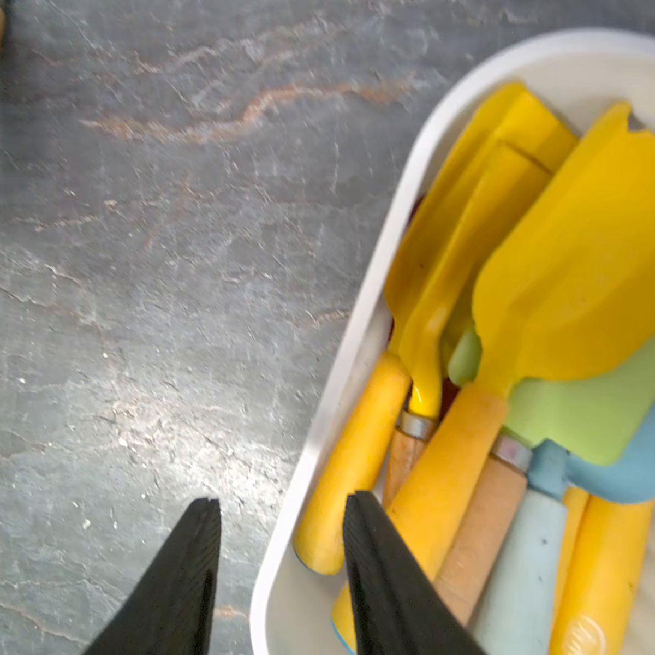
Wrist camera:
<question>The topmost yellow shovel at (513, 142), left of the hand or right of it?</question>
<answer>right</answer>
<question>how far forward along the gripper's pointing direction is the topmost yellow shovel at (513, 142) relative to the finger tips
A rough figure will do.</question>
<answer>about 78 mm</answer>
<question>how much up/down does the arm need to go, in the gripper's own frame, to face the topmost yellow shovel at (513, 142) straight on
A rough figure will do.</question>
<answer>up: 82 mm</answer>
